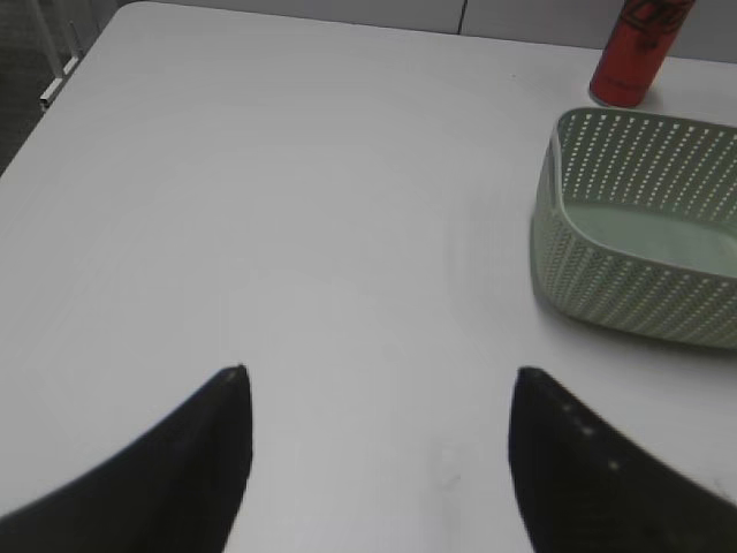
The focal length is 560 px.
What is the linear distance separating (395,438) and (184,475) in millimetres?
291

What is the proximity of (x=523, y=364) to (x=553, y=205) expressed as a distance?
4.41 inches

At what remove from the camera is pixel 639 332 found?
40.1 centimetres

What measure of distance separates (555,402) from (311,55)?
0.607 metres

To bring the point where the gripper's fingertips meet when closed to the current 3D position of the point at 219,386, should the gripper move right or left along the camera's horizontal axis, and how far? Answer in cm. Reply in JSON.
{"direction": "left", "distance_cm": 3.0}

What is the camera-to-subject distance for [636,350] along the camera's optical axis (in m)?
0.408

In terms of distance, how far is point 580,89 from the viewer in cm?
62.1

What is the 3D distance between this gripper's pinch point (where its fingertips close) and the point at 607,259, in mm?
273

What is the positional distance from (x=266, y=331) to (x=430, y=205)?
0.183m

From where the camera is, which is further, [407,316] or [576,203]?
[576,203]

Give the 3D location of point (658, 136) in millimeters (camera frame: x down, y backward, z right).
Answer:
(-99, -453, 227)

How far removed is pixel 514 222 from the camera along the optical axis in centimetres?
48.4

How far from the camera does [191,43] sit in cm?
64.5

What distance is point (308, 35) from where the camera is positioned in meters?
0.668

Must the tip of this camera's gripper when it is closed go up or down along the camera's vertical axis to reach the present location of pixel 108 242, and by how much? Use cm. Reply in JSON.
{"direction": "up", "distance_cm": 4.7}

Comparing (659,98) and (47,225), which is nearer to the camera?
(47,225)

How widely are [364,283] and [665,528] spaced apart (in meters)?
0.373

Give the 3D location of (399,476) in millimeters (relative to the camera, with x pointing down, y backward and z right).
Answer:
(130, -343, 16)

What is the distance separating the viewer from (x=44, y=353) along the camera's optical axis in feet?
1.267

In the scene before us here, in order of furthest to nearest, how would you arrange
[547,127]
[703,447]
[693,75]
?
[693,75]
[547,127]
[703,447]

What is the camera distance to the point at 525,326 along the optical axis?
0.416m

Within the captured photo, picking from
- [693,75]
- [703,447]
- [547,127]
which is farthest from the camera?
[693,75]

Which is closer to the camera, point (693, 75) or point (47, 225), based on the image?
point (47, 225)

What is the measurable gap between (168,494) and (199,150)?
49.0 centimetres

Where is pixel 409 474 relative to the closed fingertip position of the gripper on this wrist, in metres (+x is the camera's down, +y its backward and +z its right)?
(0.097, -0.225, 0.021)

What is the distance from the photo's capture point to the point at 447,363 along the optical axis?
1.293ft

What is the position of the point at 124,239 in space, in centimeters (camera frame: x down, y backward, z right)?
(-1.7, -45.5, -19.8)
